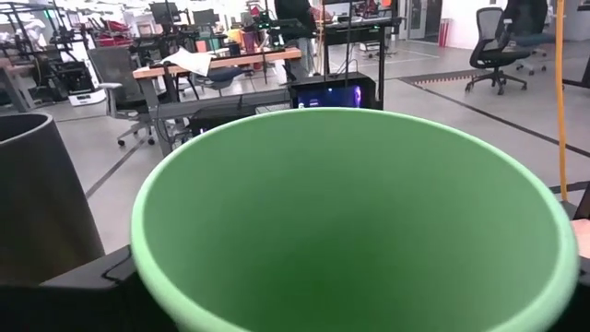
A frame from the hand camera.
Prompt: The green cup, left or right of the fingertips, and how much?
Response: 0.4 centimetres to the right

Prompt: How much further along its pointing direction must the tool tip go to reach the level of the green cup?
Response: 1.0 centimetres

